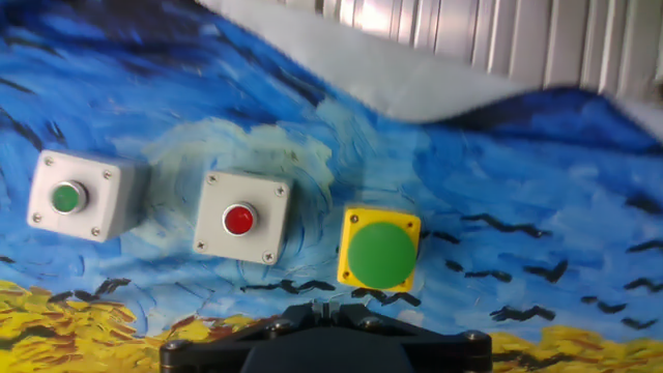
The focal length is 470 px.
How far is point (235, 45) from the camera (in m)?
0.472
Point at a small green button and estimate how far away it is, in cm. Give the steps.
Location: (380, 250)
Edges: (348, 255), (415, 255)
Span in the image = 415 - 348 = 67 px
Real span: about 5.8 cm
Depth = focal length * real span / span in the image = 470 * 5.8 / 67 = 40.7 cm
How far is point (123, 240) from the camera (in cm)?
48.1
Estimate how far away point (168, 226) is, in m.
0.481
